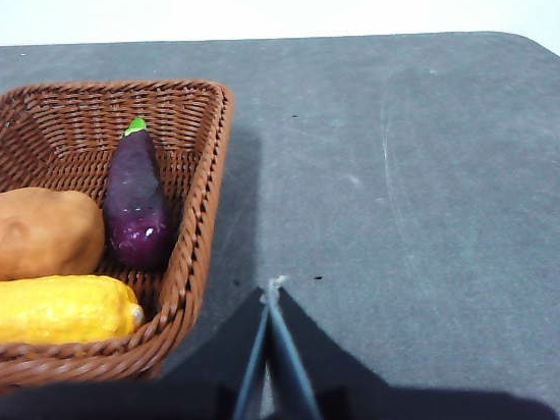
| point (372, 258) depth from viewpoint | 30.8 centimetres. |
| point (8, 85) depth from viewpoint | 55.9 centimetres. |
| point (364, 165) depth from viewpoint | 40.5 centimetres. |
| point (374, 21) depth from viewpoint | 70.1 centimetres. |
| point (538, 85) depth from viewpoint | 54.1 centimetres. |
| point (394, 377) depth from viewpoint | 23.7 centimetres. |
